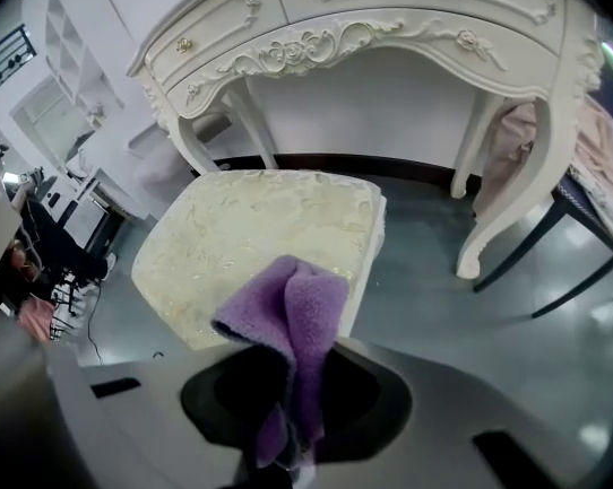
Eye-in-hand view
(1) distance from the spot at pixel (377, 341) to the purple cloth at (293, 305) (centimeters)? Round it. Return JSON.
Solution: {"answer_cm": 48}
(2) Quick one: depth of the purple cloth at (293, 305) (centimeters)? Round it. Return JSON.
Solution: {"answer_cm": 9}
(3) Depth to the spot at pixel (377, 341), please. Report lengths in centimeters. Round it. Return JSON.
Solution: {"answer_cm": 44}
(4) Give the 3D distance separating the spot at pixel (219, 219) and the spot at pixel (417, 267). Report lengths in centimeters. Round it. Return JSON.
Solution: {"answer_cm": 59}
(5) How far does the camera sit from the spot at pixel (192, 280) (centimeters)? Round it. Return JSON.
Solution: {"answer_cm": 16}
